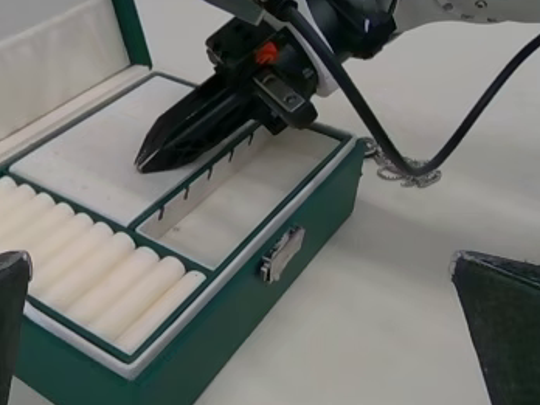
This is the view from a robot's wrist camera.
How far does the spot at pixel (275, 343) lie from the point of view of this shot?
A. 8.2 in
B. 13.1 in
B. 13.1 in
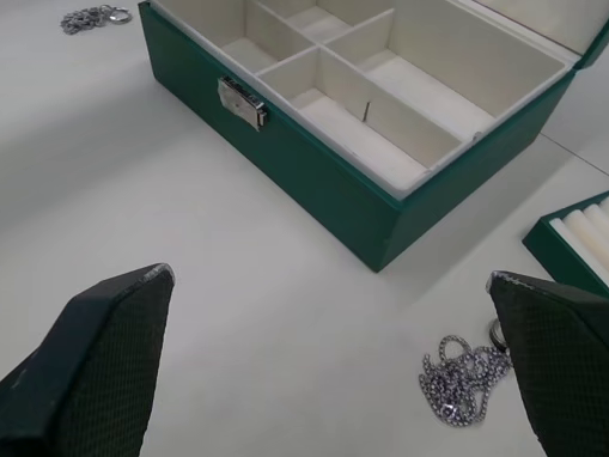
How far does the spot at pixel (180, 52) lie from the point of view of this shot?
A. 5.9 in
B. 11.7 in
B. 11.7 in
